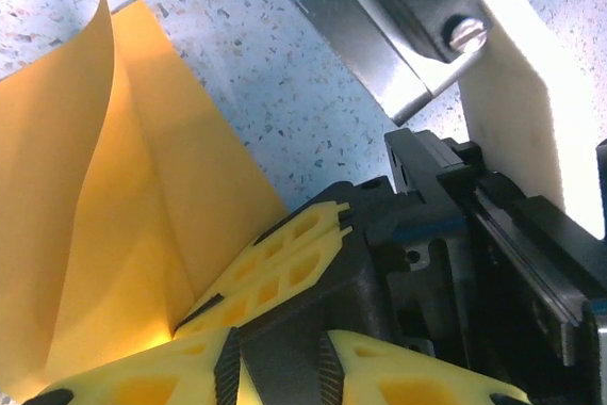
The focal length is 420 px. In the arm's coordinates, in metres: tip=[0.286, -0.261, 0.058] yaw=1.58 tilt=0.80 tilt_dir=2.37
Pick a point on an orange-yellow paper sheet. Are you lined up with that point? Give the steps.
Orange-yellow paper sheet: pixel (97, 190)
Where the gripper would land if lowered vertically: (279, 347)
Gap right in the picture ≈ -0.030 m
Gap up in the picture ≈ 0.037 m
Picture right, in the arm's axes = (cos(yaw), sin(yaw)) = (cos(1.58), sin(1.58)) = (-0.009, 1.000)
Picture up, in the arm's axes = (-sin(yaw), cos(yaw)) = (-1.000, -0.009)
Move = gap right · picture right + gap up · picture up = -0.030 · (-0.009, 1.000) + 0.037 · (-1.000, -0.009) = (-0.037, -0.030) m
New position = tip + move = (0.286, -0.261) + (-0.037, -0.030) = (0.249, -0.291) m
Distance to move = √((-0.037)² + (-0.030)²) = 0.048 m
Lined up (within 0.02 m)? 0.048 ≥ 0.02, so no
